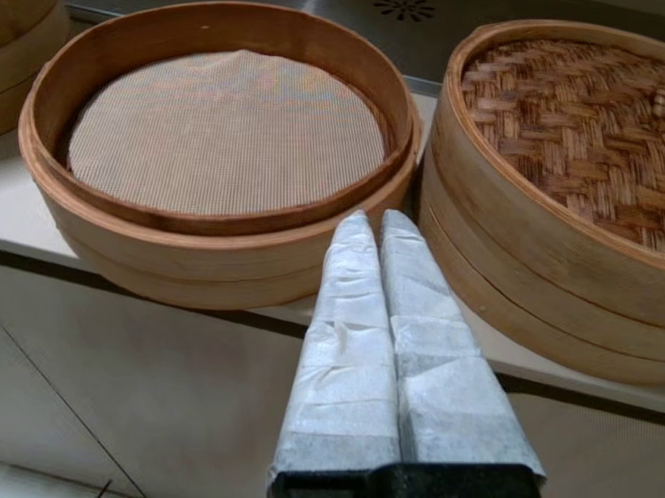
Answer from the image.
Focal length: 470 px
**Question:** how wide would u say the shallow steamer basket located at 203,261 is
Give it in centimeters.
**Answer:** 25.1 centimeters

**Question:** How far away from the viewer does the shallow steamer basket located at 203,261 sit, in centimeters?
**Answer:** 26.3 centimeters

